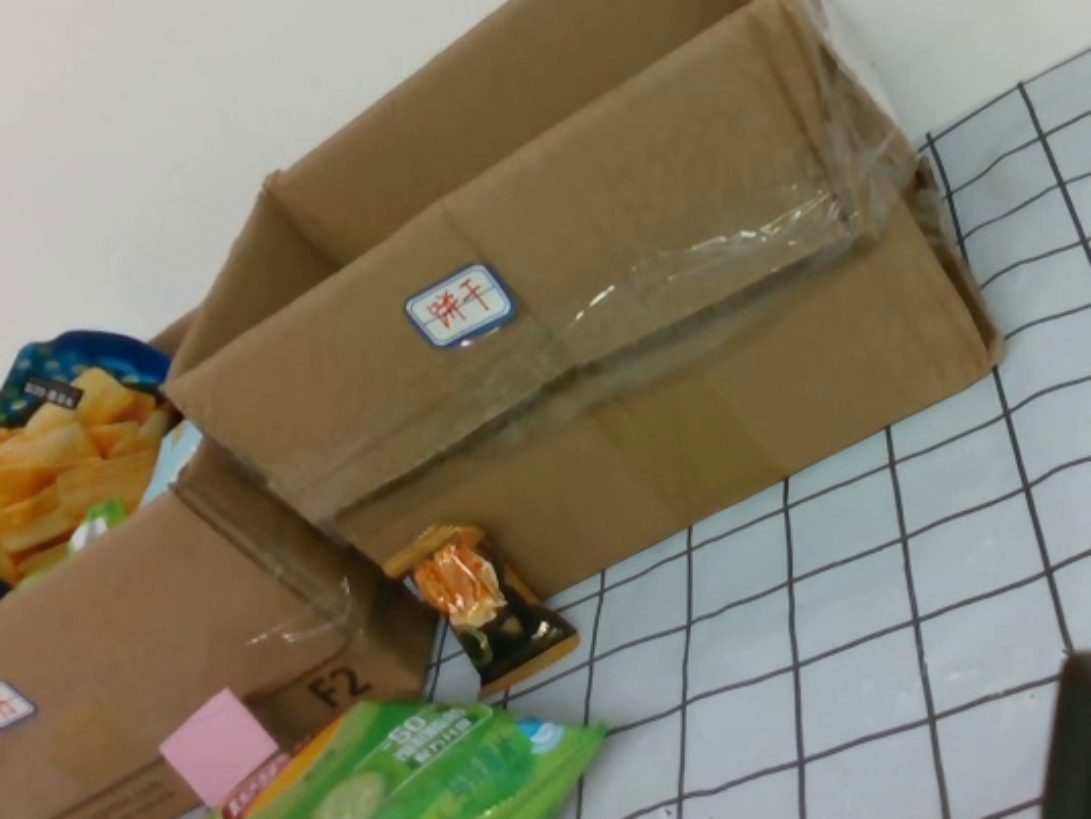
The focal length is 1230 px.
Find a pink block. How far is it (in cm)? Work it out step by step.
Location: (219, 746)
Endpoints: (190, 717), (246, 777)
Apparent size = sqrt((246 - 190)^2 + (777 - 717)^2) = 82 px
Physical size ≈ 3.6 cm
Depth = focal length * physical size / apparent size = 1230 * 3.6 / 82 = 54.0 cm
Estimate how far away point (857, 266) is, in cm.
45.1
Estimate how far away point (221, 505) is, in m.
0.507
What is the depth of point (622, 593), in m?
0.541
